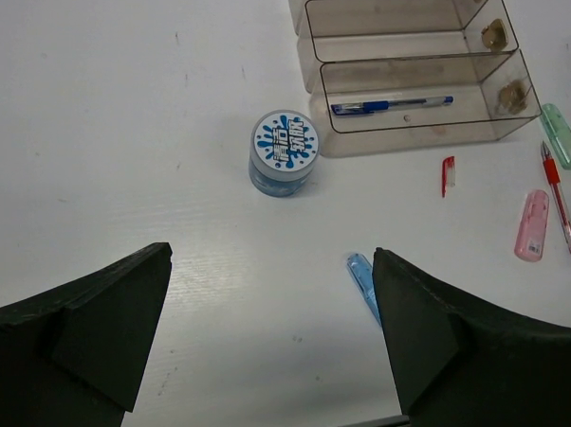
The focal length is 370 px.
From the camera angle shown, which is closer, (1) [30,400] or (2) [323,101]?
(1) [30,400]

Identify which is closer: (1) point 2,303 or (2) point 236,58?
(1) point 2,303

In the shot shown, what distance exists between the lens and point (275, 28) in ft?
1.45

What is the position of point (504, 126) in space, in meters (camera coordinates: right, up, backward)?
(0.236, 0.094, -0.399)

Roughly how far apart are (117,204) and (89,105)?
0.375 feet

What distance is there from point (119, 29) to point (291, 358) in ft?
1.32

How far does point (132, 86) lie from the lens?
40.1 centimetres

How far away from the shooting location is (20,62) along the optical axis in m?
0.39

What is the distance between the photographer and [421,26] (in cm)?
46.3

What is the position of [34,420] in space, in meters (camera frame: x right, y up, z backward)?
(-0.050, -0.041, -0.073)

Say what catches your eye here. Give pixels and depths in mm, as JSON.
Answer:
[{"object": "blue stick", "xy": [362, 280], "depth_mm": 370}]

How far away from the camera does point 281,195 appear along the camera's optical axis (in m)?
0.39

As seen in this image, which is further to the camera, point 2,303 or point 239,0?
point 239,0

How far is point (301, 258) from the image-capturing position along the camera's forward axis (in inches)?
14.92

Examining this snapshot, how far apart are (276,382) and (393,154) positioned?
0.27m

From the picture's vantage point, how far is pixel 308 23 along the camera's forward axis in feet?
1.25

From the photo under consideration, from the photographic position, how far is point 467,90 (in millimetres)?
456

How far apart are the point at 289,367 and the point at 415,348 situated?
0.28m
